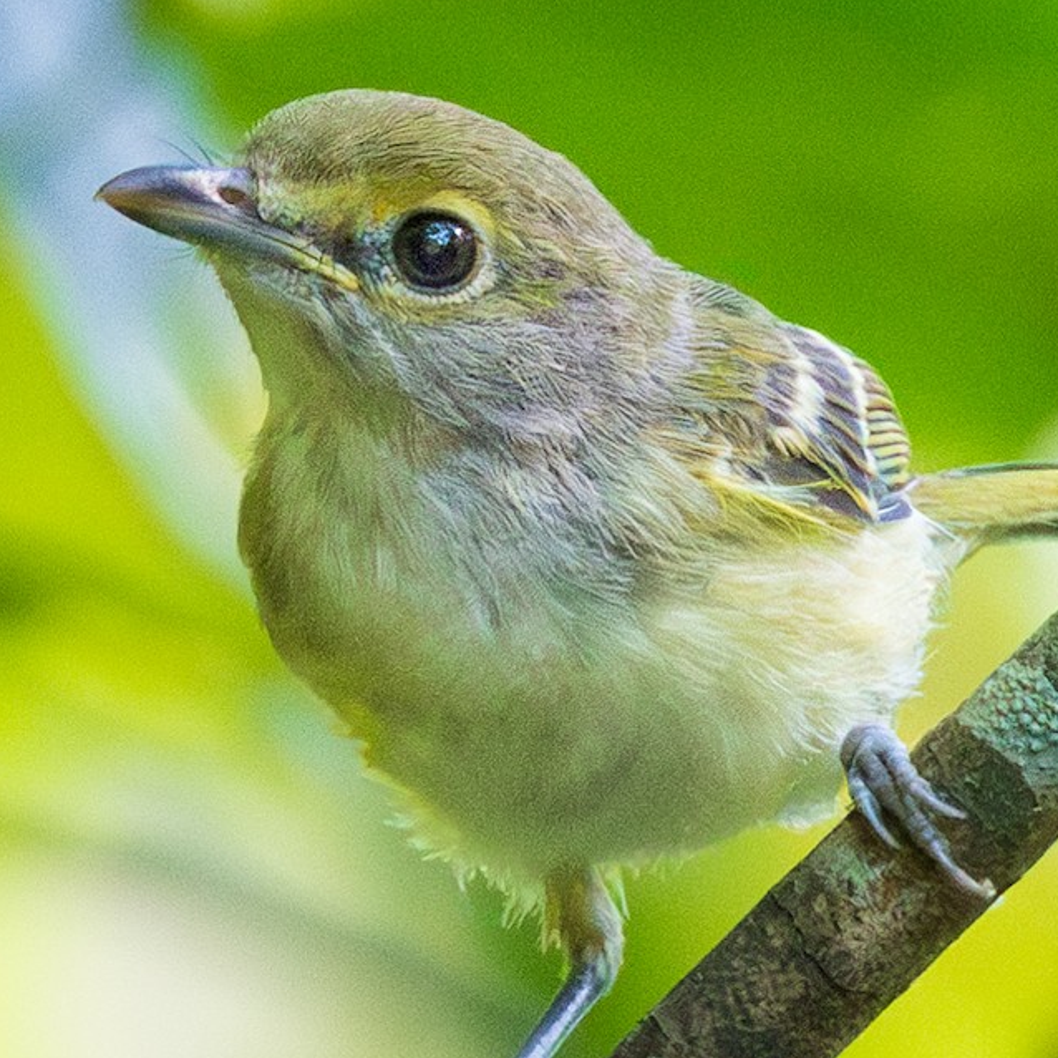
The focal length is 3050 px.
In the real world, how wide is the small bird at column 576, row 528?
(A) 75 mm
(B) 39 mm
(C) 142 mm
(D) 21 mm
(B) 39 mm
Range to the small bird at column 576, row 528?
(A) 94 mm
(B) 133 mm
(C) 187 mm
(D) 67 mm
(C) 187 mm
